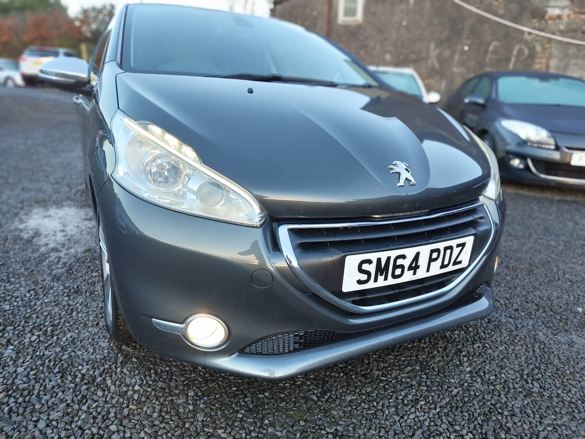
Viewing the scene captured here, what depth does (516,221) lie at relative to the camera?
327cm

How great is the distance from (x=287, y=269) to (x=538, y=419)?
96 centimetres

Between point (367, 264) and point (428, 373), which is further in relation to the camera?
point (428, 373)

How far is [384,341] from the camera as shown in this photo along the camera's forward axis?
1336 mm

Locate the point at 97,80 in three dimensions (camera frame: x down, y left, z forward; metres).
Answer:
(-0.64, 0.89, 1.91)

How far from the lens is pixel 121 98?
1423 mm

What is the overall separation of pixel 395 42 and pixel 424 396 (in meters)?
11.1

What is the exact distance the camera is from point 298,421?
1.29 meters

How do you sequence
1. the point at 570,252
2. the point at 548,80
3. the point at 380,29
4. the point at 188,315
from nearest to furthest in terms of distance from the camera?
the point at 188,315 < the point at 570,252 < the point at 548,80 < the point at 380,29

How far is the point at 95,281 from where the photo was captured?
2029mm

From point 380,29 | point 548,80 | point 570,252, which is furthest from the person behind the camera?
point 380,29

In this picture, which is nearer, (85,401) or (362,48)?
(85,401)

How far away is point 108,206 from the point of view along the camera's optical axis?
1.22 m

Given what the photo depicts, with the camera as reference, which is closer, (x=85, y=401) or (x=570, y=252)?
(x=85, y=401)

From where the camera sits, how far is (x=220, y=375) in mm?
1459

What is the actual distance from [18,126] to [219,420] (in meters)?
7.86

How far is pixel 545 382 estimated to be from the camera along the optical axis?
4.94ft

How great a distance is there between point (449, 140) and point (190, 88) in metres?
1.02

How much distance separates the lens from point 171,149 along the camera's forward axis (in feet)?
3.96

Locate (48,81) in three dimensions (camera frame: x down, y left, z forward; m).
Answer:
(-0.74, 1.31, 2.26)

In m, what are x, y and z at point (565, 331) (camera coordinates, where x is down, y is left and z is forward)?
(0.49, -1.18, 1.82)

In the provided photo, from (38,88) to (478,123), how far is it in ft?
54.5

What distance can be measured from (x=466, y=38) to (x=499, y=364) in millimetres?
10202
